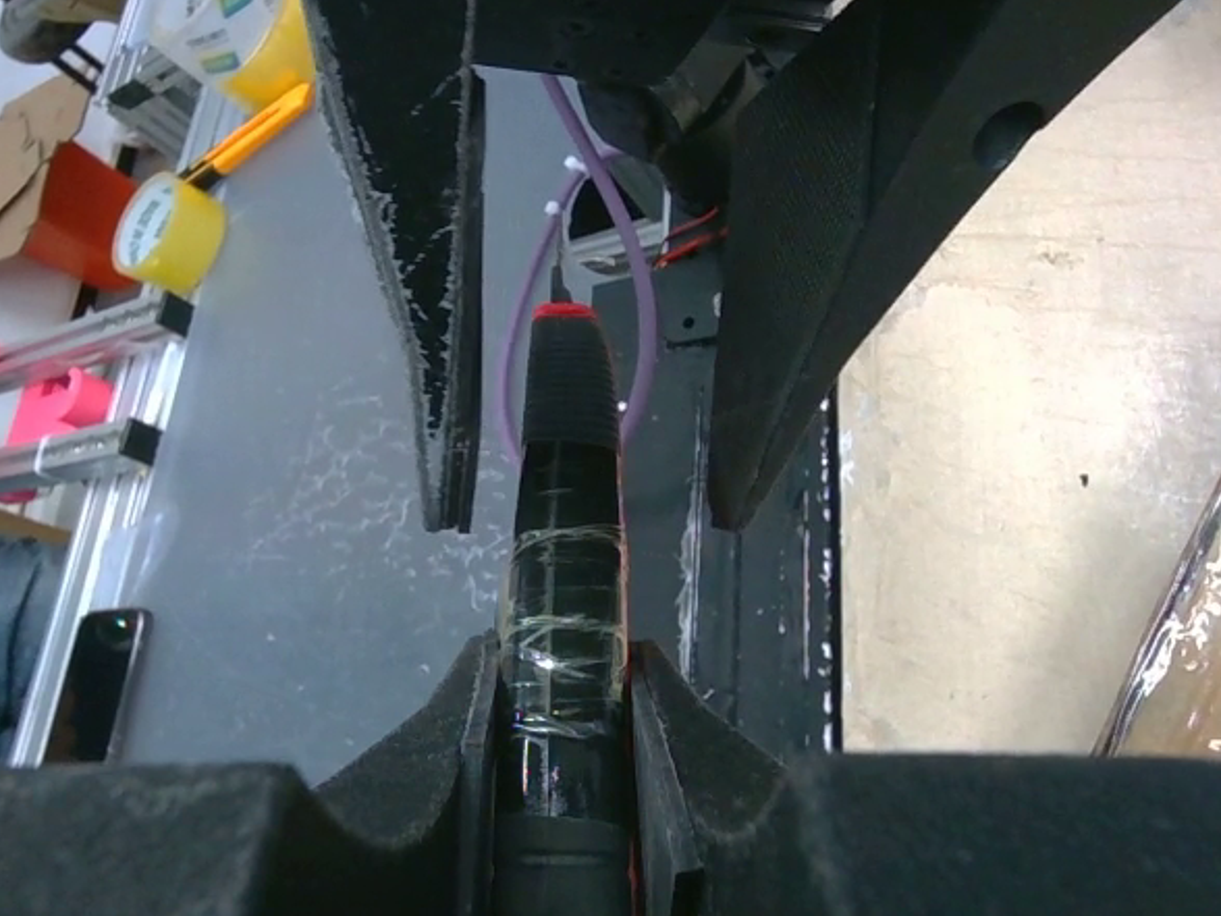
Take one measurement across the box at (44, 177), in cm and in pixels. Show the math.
Physical span ≈ 52.3 cm
Endpoints: (38, 259), (53, 79)
Apparent span = √((53 - 38)² + (259 - 79)²) = 181 px
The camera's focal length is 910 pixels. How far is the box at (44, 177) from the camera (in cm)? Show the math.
Depth = focal length × physical span / apparent span = 910 × 52.3 / 181 = 262.9 cm
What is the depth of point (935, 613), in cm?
35.2
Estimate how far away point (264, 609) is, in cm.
55.8
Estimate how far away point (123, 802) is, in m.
0.033
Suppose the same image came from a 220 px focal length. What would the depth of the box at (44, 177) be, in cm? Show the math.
Depth = focal length × physical span / apparent span = 220 × 52.3 / 181 = 63.6 cm
